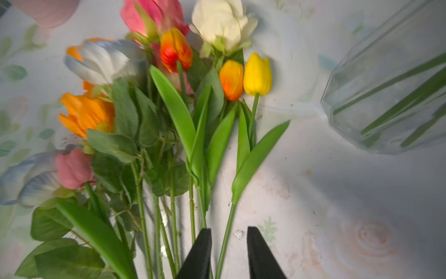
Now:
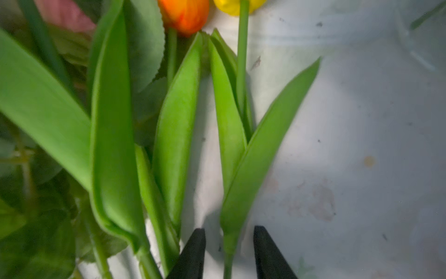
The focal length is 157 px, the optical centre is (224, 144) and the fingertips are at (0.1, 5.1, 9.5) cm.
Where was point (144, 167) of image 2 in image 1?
[204, 154]
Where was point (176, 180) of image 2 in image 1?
[215, 162]
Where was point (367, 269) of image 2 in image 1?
[303, 228]
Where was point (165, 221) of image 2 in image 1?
[207, 181]
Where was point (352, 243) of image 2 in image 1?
[297, 213]
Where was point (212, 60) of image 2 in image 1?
[240, 113]
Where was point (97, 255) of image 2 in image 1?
[171, 193]
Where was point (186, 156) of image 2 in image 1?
[222, 152]
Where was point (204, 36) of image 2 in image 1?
[238, 102]
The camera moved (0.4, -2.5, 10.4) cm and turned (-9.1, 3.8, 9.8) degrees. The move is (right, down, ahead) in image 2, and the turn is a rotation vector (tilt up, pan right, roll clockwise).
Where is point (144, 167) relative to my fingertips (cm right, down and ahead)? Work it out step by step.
Match in image 1: (204, 154)
Lens distortion: small
Without the rotation = (204, 154) rotated by (9.1, -3.8, -9.8) degrees = (193, 133)
Parallax in x = 193 - 144 = 49 px
Pixels from centre = 193 - 224 = -31 px
Depth = (focal length * move right - pixels from centre * move ahead) / parallax = (157 * 0.4 - (-31) * 10.4) / 49 = (62.8 - (-322.4)) / 49 = 385.2 / 49 = 7.9 cm
Right of the camera = (x - centre x) * depth / focal length = (144 - 224) * 7.9 / 157 = -4.0 cm
Down from the camera = (y - centre y) * depth / focal length = (167 - 144) * 7.9 / 157 = 1.2 cm
From the fingertips = (right, down, depth) - fingertips = (-4.0, 1.2, 7.9) - (0.1, 5.1, 9.5) = (-4.1, -3.9, -1.6) cm
If I closed now, would that point be between the fingertips? no
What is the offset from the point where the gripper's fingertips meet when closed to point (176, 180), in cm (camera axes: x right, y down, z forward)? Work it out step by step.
Match in image 1: (215, 162)
Lens distortion: small
Without the rotation = (215, 162) rotated by (9.1, -3.8, -9.8) degrees = (206, 139)
Parallax in y = 139 - 180 = -41 px
Pixels from centre = 139 - 144 = -5 px
Depth = (focal length * move down - pixels from centre * move ahead) / parallax = (157 * (-2.5) - (-5) * 10.4) / (-41) = (-392.5 - (-52)) / (-41) = -340.5 / (-41) = 8.3 cm
Right of the camera = (x - centre x) * depth / focal length = (176 - 224) * 8.3 / 157 = -2.5 cm
Down from the camera = (y - centre y) * depth / focal length = (180 - 144) * 8.3 / 157 = 1.9 cm
From the fingertips = (right, down, depth) - fingertips = (-2.5, 1.9, 8.3) - (0.1, 5.1, 9.5) = (-2.6, -3.2, -1.2) cm
If I closed now, would that point be between the fingertips? no
